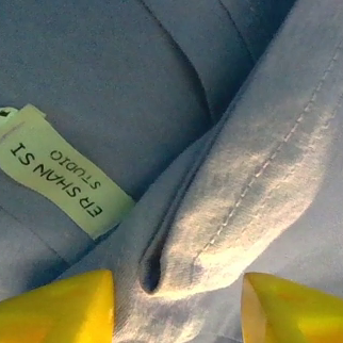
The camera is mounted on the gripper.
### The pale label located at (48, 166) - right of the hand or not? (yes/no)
No.

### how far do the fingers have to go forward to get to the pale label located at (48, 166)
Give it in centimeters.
2.3 centimeters.

